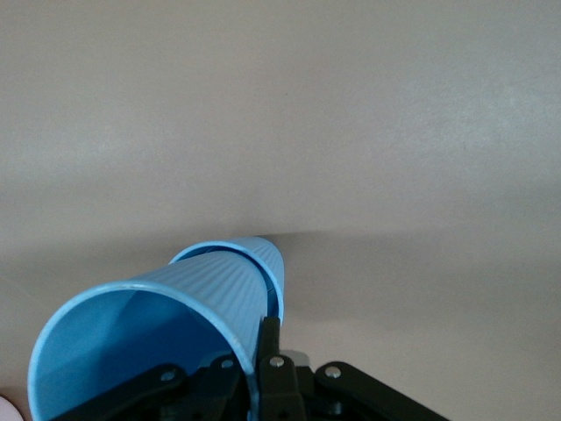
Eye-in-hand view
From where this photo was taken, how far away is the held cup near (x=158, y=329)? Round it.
about 18 centimeters
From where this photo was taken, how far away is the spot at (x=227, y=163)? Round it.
about 31 centimeters
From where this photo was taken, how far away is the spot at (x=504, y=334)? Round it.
about 29 centimeters
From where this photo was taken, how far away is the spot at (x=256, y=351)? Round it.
about 13 centimeters
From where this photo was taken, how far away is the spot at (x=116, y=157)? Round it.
about 32 centimeters
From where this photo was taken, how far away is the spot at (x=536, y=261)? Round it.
about 28 centimeters
